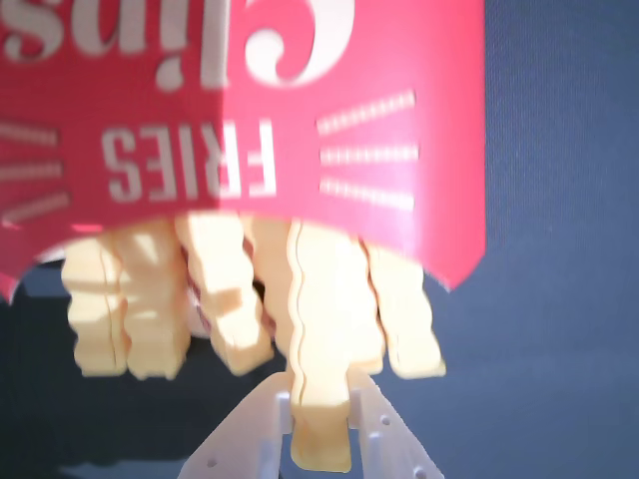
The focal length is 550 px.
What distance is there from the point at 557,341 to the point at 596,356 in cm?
1.7

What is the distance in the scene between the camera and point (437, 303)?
15.1cm

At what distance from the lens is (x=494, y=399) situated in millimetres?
159

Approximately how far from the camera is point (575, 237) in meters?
0.148

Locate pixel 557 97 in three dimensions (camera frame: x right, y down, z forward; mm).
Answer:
(55, -39, 139)

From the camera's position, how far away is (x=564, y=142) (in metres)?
0.142

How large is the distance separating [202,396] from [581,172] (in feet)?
0.424

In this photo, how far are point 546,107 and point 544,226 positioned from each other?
34mm

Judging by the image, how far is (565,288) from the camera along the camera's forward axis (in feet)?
0.498

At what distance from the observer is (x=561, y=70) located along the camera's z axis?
0.137 metres

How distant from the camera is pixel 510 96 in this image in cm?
13.9

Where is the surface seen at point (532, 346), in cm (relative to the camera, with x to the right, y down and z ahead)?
(5.2, 3.3, 15.6)

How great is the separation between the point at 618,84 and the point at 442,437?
12.1 cm

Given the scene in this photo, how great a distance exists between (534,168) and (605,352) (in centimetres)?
6.6

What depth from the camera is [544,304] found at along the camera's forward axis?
15.3 cm

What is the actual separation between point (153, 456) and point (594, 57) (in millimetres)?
187

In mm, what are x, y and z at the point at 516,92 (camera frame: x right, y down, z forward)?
(42, -39, 139)

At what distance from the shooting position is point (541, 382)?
6.26 inches
